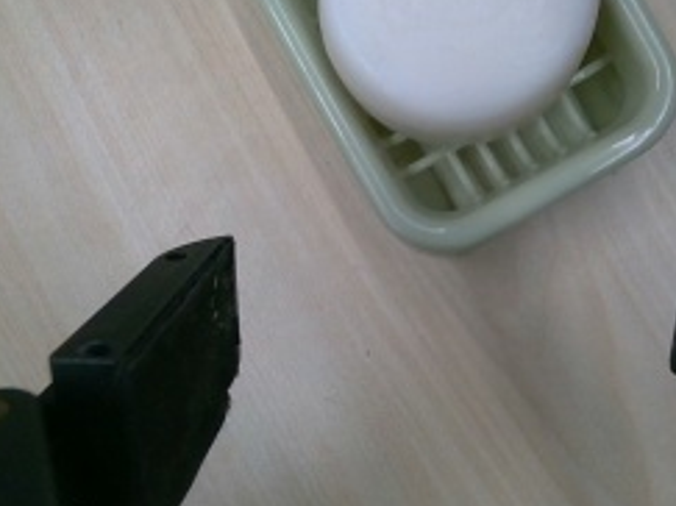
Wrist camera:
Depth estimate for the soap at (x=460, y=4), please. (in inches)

5.1 inches

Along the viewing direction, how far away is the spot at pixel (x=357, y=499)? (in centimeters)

19.2 centimeters

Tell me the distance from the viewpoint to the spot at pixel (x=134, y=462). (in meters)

0.070 meters

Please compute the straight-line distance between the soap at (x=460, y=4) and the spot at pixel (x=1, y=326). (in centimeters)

17.7 centimeters

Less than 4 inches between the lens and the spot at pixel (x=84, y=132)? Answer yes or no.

No

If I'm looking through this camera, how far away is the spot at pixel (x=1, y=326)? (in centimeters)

21.0 centimeters

